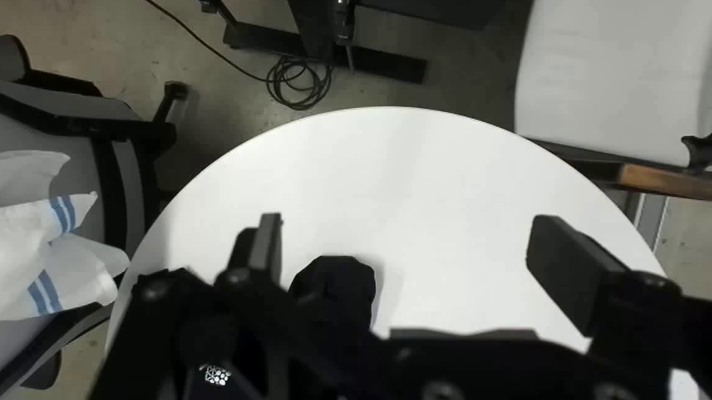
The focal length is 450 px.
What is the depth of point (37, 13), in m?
1.47
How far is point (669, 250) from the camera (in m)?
1.30
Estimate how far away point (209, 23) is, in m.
1.42
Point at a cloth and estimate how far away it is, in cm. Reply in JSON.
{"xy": [12, 269], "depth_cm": 47.6}
